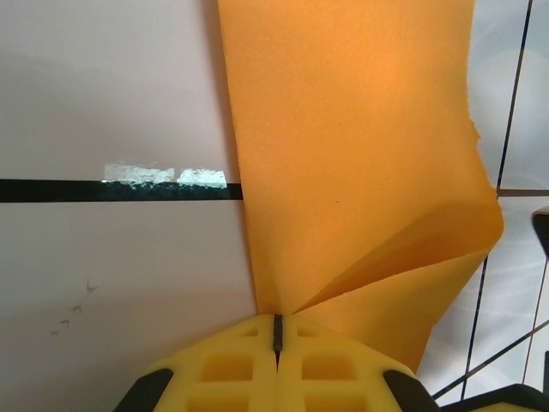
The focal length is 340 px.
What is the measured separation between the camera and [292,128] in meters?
0.085

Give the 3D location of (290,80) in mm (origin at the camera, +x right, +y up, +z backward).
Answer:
(4, 32, -84)

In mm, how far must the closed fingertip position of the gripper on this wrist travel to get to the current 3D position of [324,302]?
16

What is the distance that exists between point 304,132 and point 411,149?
0.047m

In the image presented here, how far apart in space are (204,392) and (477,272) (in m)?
0.160

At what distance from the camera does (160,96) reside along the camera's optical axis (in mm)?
68

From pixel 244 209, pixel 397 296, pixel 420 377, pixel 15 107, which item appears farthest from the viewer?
pixel 420 377

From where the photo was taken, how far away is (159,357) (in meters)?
0.077

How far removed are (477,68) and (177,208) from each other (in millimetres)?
135

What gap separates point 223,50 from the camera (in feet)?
0.242

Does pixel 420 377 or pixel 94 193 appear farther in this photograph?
pixel 420 377

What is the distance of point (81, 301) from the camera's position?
65mm

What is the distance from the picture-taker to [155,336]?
0.075 meters

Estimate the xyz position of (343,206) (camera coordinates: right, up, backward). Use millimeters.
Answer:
(21, 0, -99)

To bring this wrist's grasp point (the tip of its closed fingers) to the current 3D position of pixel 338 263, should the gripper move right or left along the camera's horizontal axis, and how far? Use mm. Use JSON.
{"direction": "right", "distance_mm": 18}

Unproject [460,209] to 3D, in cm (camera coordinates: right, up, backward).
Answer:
(7.6, -0.1, -13.8)

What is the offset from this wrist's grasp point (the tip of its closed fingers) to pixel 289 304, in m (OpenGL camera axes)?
(0.003, 0.007, -0.001)

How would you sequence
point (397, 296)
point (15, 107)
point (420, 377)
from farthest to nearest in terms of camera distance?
point (420, 377), point (397, 296), point (15, 107)

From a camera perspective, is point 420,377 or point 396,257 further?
point 420,377

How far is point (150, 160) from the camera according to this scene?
6.9 cm

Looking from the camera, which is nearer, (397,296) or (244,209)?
(244,209)

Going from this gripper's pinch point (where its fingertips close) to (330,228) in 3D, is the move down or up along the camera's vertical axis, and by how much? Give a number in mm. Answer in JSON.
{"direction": "up", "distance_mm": 28}

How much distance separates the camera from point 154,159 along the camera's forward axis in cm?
6.9

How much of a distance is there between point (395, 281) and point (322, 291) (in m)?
0.029

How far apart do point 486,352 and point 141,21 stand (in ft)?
0.759

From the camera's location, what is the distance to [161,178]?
71 millimetres

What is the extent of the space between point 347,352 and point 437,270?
7.2 centimetres
